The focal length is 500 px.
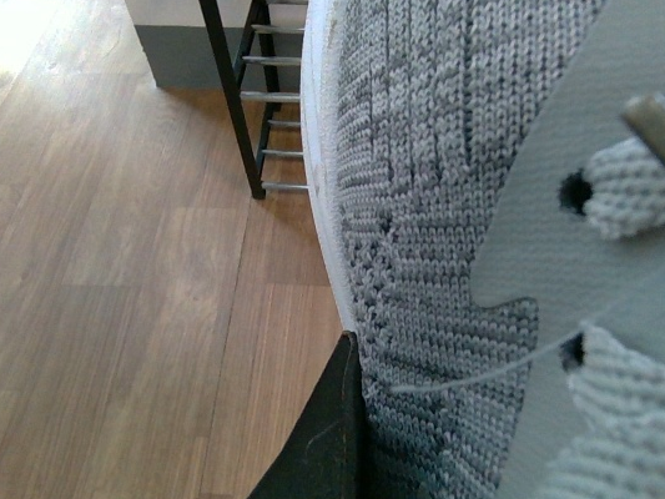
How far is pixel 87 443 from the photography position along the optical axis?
543 mm

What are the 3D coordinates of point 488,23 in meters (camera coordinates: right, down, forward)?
(0.020, -0.029, 0.063)

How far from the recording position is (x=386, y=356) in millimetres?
79

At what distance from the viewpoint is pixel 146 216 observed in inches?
27.47

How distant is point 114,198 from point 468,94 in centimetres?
73.3

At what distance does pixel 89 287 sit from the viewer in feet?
2.104

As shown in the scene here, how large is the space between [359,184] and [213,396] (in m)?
0.532

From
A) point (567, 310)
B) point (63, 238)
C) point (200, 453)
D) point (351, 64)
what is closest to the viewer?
point (567, 310)

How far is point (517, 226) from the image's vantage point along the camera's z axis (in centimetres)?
6.3

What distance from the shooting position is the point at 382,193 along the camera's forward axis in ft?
0.251

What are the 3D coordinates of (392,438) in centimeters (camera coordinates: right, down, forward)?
(0.9, 2.8, 7.5)

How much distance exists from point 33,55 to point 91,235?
46.0 cm

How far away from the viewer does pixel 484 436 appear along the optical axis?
65 mm

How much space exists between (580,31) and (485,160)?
0.018 m

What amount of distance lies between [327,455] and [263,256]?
598mm

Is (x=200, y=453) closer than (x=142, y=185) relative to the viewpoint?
Yes

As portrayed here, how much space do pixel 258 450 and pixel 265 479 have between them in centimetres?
50.9

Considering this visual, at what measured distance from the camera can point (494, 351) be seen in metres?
0.065

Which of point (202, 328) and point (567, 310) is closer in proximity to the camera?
point (567, 310)

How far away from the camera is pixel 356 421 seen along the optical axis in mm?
73

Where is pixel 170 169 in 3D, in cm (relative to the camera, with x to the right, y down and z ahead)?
(-24.2, -12.0, 74.2)

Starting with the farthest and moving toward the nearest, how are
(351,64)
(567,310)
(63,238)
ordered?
(63,238) > (351,64) > (567,310)

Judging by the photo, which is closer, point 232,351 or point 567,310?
point 567,310
